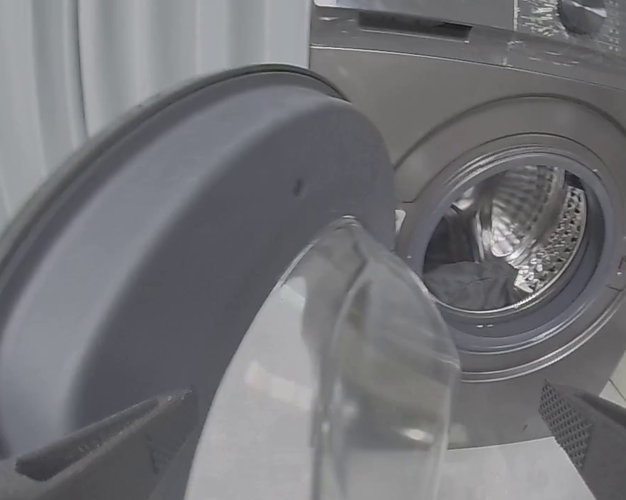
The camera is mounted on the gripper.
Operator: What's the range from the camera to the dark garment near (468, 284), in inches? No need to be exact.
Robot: 27 in
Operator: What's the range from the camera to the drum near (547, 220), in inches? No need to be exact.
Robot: 25 in
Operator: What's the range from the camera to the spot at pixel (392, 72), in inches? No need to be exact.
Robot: 14 in
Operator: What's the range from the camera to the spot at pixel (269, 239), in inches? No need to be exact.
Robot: 6 in
